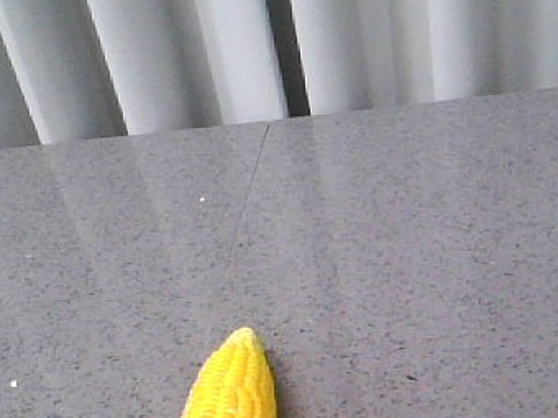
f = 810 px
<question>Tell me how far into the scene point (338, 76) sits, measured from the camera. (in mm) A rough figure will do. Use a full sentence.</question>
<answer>From the viewpoint of this photo, point (338, 76) is 761 mm away.</answer>
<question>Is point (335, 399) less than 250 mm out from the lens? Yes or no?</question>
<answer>no</answer>
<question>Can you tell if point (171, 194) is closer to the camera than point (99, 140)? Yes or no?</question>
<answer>yes</answer>
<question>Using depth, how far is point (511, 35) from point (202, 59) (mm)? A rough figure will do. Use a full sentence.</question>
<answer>From point (511, 35) to point (202, 59) it is 285 mm.</answer>
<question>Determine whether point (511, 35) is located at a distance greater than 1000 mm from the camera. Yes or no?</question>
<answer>no</answer>
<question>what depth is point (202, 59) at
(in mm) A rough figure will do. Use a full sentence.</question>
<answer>Judging by eye, point (202, 59) is 779 mm from the camera.</answer>
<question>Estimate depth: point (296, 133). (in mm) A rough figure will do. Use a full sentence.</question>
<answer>The range from the camera to point (296, 133) is 716 mm.</answer>
